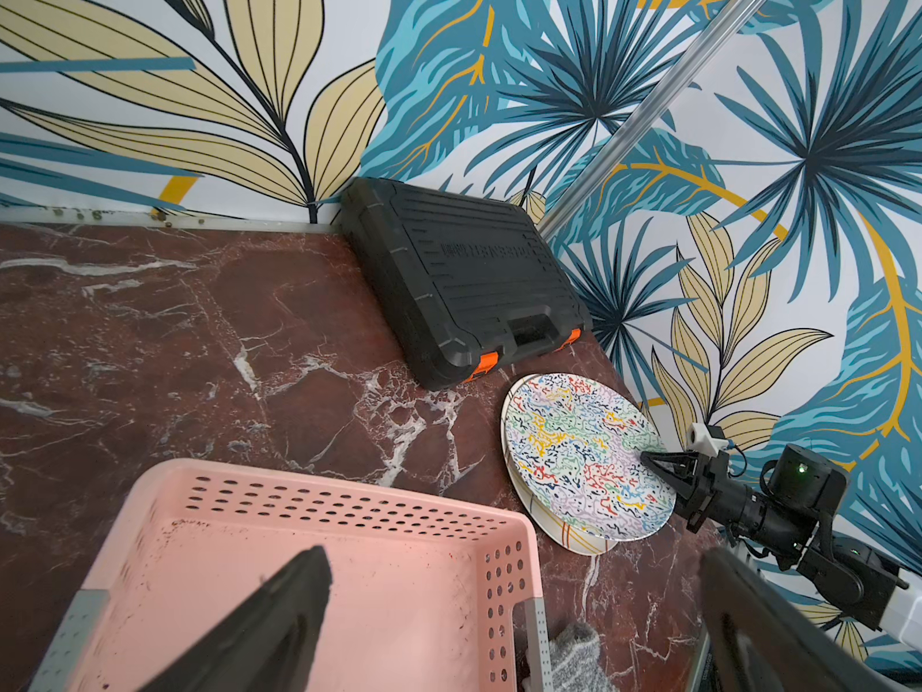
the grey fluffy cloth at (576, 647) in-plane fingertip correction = Right by 65 millimetres, down by 341 millimetres.
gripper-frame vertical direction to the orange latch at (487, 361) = Down.
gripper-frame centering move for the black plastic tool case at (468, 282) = Left by 58 millimetres, down by 78 millimetres.
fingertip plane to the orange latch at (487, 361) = 365 millimetres.
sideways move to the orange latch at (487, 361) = Left by 30 millimetres.
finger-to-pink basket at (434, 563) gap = 327 millimetres.
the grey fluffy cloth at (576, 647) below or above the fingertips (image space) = Below.
